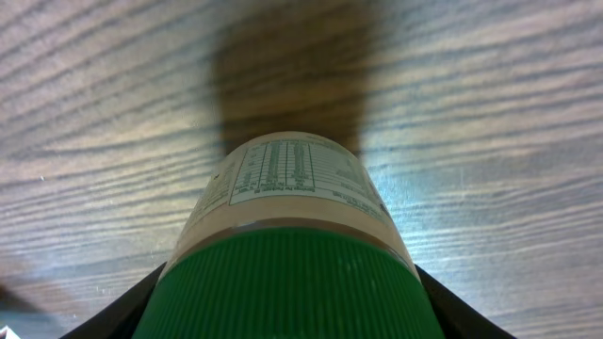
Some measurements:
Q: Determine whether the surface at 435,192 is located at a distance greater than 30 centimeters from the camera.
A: No
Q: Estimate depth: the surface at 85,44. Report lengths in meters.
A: 0.114 meters
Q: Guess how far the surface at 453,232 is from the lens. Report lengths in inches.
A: 5.9 inches
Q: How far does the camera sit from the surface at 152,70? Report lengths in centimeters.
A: 11.7 centimeters
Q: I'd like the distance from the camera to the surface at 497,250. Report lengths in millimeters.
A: 154 millimeters
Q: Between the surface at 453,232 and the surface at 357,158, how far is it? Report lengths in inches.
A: 2.6 inches
